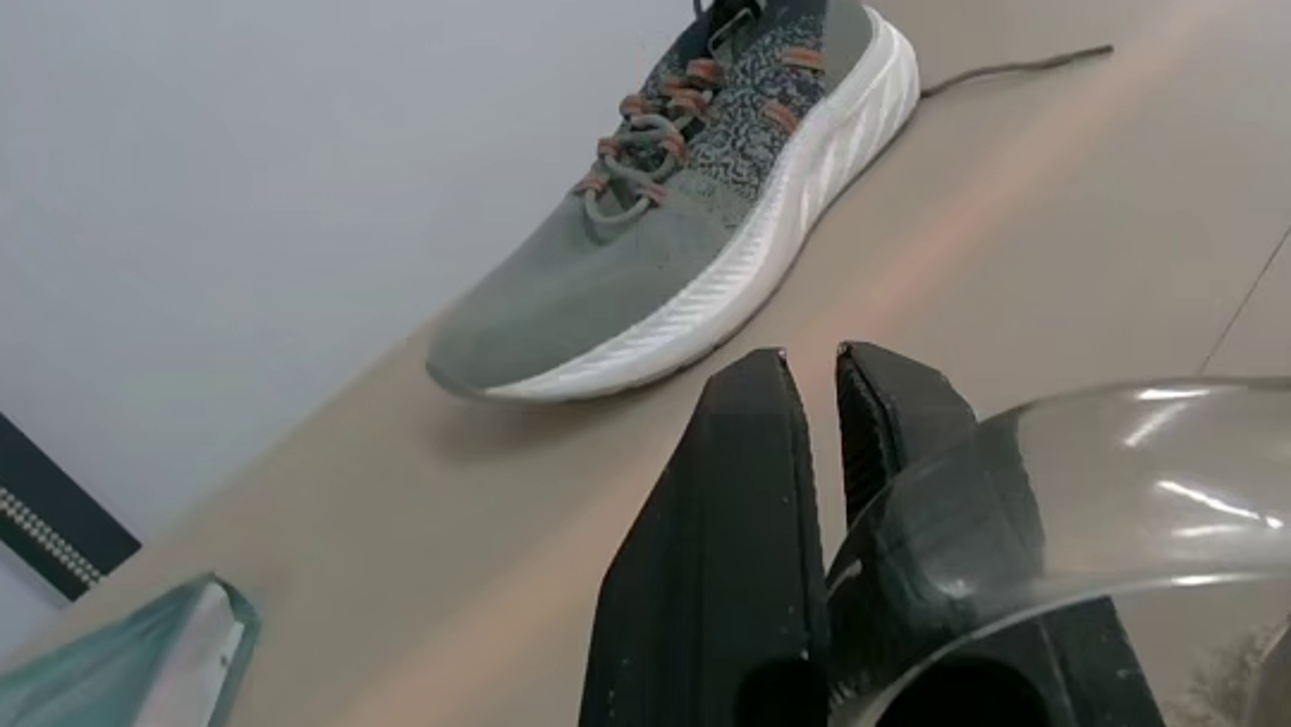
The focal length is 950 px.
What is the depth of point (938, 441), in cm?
7.8
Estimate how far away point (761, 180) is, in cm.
36.8
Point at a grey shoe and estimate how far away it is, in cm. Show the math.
Pixel: (773, 101)
Edge pixels: (613, 134), (791, 264)
Apparent span = √((791 - 613)² + (264 - 134)²) = 220 px
Real span ≈ 9.4 cm
Distance from the camera = focal length × real span / apparent span = 950 × 9.4 / 220 = 40.6 cm
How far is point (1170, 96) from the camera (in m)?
0.361
